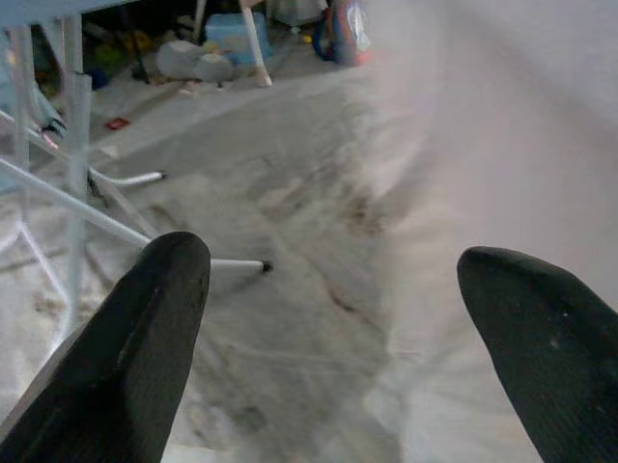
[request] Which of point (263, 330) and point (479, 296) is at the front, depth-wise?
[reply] point (479, 296)
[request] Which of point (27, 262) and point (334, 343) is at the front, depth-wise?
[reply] point (334, 343)
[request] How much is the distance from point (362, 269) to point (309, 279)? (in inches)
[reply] approx. 5.2 inches
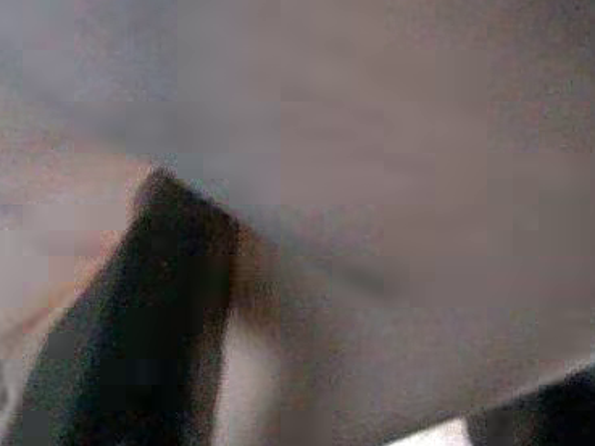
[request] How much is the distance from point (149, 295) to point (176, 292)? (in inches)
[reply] approx. 0.1 inches
